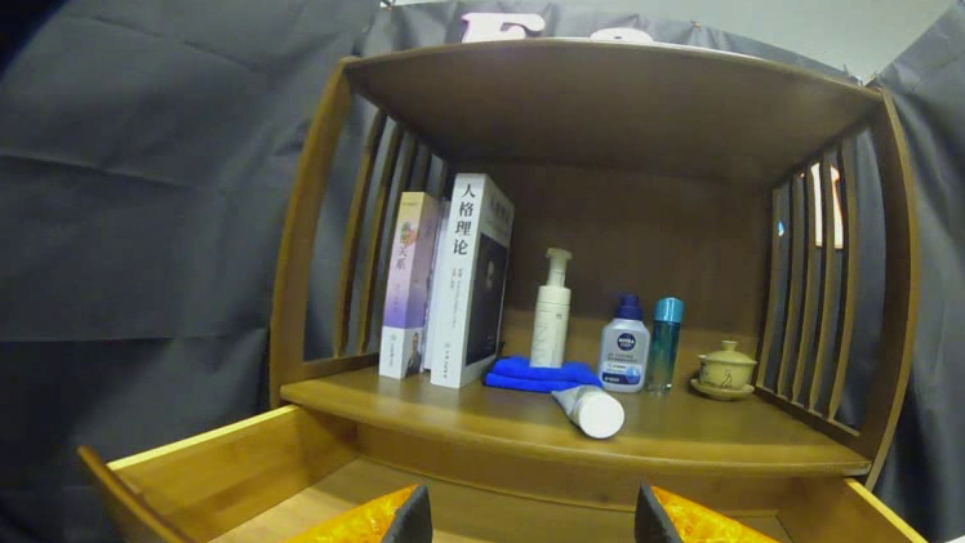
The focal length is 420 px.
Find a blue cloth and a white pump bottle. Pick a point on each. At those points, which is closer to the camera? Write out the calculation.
Blue cloth: at (520, 377), depth ≈ 47.5 cm
White pump bottle: at (550, 328), depth ≈ 53.3 cm
Depths: 47.5 < 53.3
Closer: blue cloth
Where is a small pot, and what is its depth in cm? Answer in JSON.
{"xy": [726, 366], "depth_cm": 50.0}
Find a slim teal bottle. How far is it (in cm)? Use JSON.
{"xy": [670, 308], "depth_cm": 51.8}
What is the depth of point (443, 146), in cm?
57.0
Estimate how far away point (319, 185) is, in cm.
33.8
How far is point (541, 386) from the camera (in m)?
0.471
